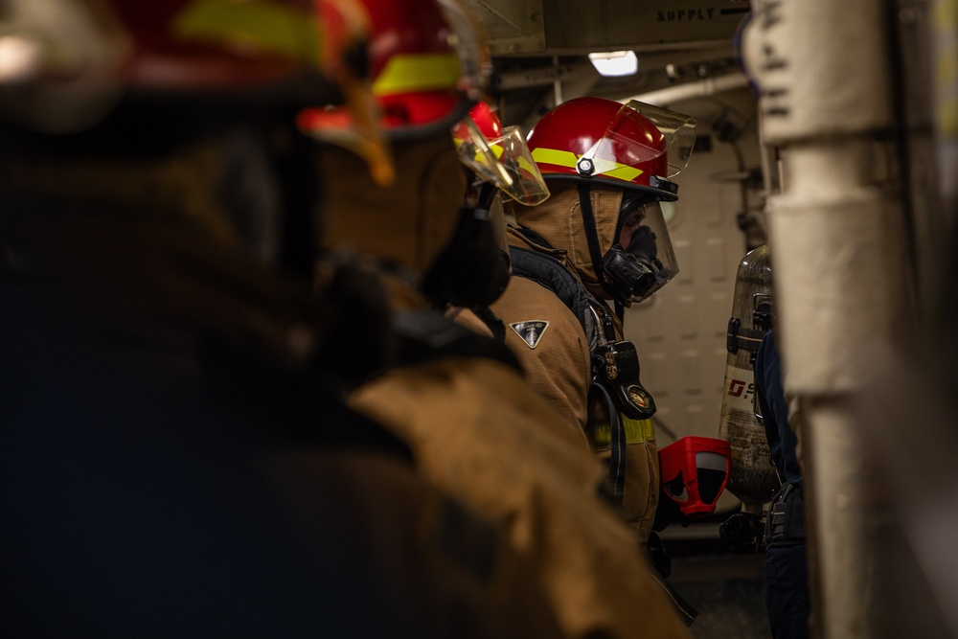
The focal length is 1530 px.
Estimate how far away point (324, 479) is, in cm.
160.3
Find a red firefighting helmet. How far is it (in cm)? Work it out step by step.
Position in the image: (614, 144)
Edges: (528, 138), (691, 151)
Apparent span = √((691 - 528)² + (151 - 138)²) = 164 px
Real span ≈ 33.0 cm
Distance = focal length · real span / apparent span = 1530 · 33.0 / 164 = 307.9 cm
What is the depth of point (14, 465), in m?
1.592
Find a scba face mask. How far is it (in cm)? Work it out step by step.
Position in the image: (639, 252)
Edges: (633, 302), (646, 196)
Apparent span = √((646 - 633)² + (302 - 196)²) = 107 px
Real span ≈ 21.3 cm
Distance = focal length · real span / apparent span = 1530 · 21.3 / 107 = 304.6 cm
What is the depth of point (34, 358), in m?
1.596
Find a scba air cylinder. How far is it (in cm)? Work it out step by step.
Position in the image: (741, 382)
Edges: (745, 503), (749, 252)
Apparent span = √((749 - 745)² + (503 - 252)²) = 251 px
Real span ≈ 50.8 cm
Distance = focal length · real span / apparent span = 1530 · 50.8 / 251 = 309.7 cm
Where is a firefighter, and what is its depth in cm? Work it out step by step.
Position in the image: (596, 277)
Edges: (596, 101), (638, 537)
Apparent span = √((638 - 596)² + (537 - 101)²) = 438 px
Real span ≈ 86.8 cm
Distance = focal length · real span / apparent span = 1530 · 86.8 / 438 = 303.2 cm
